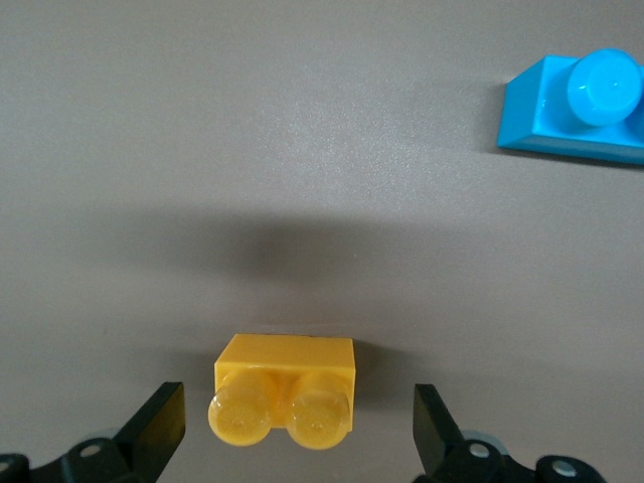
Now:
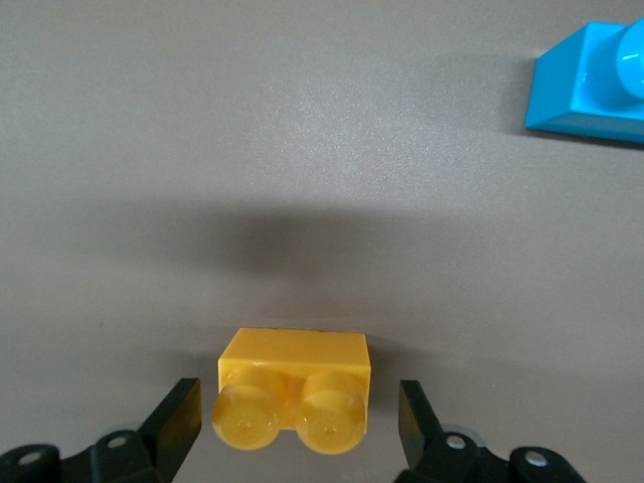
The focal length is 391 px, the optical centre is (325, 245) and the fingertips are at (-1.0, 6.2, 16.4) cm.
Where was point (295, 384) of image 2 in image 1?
[286, 385]
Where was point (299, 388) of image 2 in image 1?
[289, 389]
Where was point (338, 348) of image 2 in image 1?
[327, 352]
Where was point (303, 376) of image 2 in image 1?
[293, 378]
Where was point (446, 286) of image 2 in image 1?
[428, 293]
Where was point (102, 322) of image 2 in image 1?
[102, 325]
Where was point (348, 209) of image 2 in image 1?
[335, 223]
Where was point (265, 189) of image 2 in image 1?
[258, 204]
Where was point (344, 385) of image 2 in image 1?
[331, 386]
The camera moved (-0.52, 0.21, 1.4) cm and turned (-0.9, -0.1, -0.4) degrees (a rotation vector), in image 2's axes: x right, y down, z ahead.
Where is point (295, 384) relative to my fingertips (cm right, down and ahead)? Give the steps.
Match in image 1: (286, 385)
Lens distortion: small
Without the rotation = (286, 385) rotated by (0.9, 0.1, 0.4) degrees = (286, 378)
Disparity in x = 286 - 295 = -9 px, too small to triangulate
Depth: about 15.6 cm
Right of the camera = (x - centre x) * depth / focal length = (295 - 325) * 15.6 / 391 = -1.2 cm
Down from the camera = (y - centre y) * depth / focal length = (384 - 245) * 15.6 / 391 = 5.5 cm
From the fingertips = (right, down, depth) - fingertips = (-1.2, 5.5, 15.6) - (-1.0, 6.2, 16.4) = (-0.2, -0.7, -0.8) cm
Between the fingers? yes
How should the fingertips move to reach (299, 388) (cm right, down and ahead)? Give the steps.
Match in image 1: (289, 389)
Lens distortion: small
Without the rotation = (289, 389) rotated by (0.9, 0.1, 0.4) degrees = (289, 382)
Disparity in x = 289 - 299 = -10 px
Pixels from centre = 289 - 325 = -36 px
Depth = (focal length * move right - pixels from centre * move ahead) / disparity = (391 * (-0.52) - (-36) * 1.4) / (-10) = (-203.32 - (-50.4)) / (-10) = -152.92 / (-10) = 15.3 cm
Right of the camera = (x - centre x) * depth / focal length = (299 - 325) * 15.3 / 391 = -1.0 cm
Down from the camera = (y - centre y) * depth / focal length = (388 - 245) * 15.3 / 391 = 5.6 cm
From the fingertips = (right, down, depth) - fingertips = (-1.0, 5.6, 15.3) - (-1.0, 6.2, 16.4) = (0.0, -0.6, -1.1) cm
Between the fingers? yes
